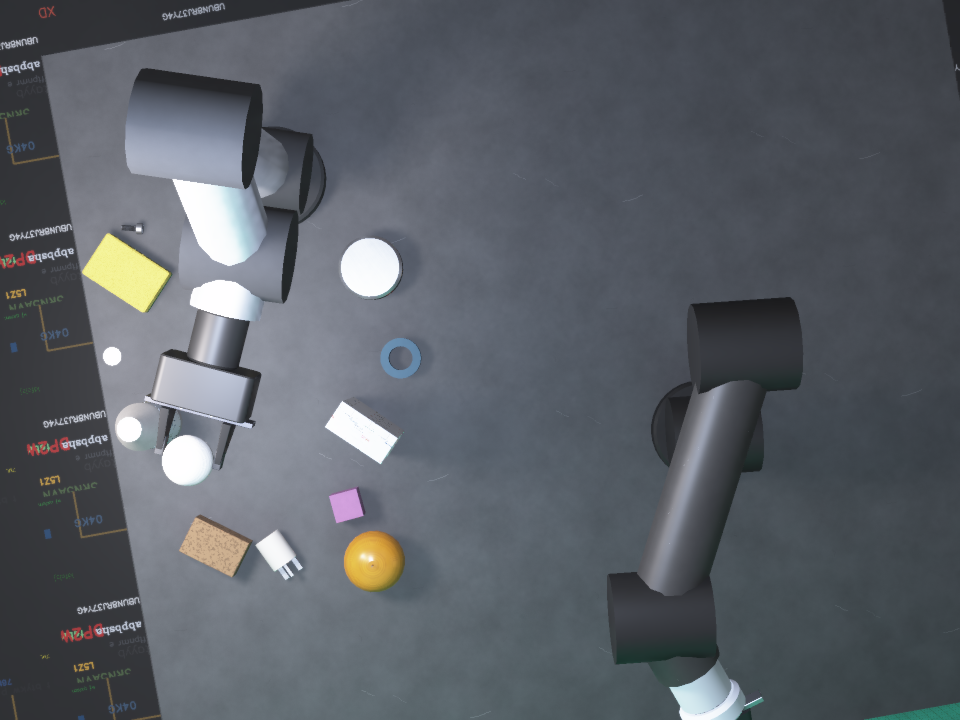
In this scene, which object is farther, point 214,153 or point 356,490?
point 356,490

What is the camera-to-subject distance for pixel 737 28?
2.10m

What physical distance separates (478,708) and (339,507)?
333mm

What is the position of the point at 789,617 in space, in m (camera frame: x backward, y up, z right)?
(-2.109, -0.348, 0.418)

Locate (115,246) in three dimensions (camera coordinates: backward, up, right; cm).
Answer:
(-207.9, 15.1, -48.5)

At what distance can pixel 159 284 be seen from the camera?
6.822ft

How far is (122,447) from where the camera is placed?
2107mm

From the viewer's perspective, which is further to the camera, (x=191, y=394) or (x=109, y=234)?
(x=109, y=234)

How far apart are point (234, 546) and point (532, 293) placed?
521 millimetres

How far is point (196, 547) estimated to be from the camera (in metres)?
2.07

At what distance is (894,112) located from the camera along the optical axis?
210.4 cm

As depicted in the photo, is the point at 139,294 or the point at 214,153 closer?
the point at 214,153

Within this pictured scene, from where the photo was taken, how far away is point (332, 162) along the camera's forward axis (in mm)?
2105

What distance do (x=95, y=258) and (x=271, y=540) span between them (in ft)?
1.45

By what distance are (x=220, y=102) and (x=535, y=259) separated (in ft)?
2.35

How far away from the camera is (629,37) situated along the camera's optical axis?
82.82 inches

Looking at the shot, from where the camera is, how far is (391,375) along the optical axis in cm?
208.8
